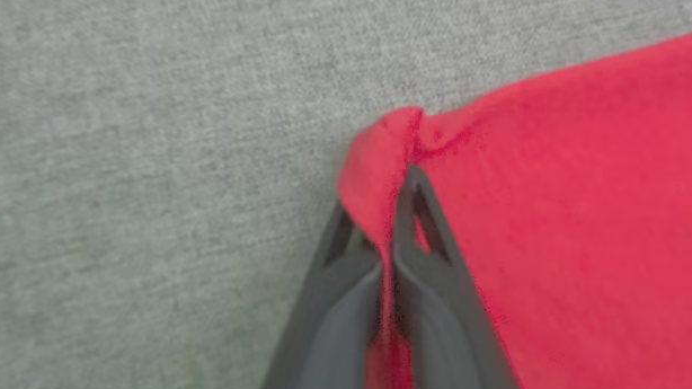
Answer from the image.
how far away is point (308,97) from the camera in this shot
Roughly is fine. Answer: 11 cm
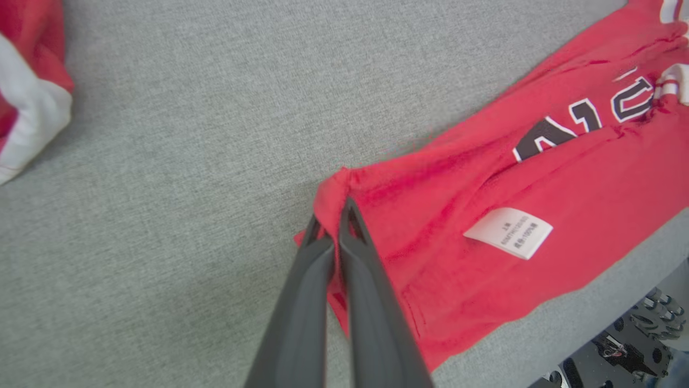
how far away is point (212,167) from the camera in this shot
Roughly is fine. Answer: 14 cm
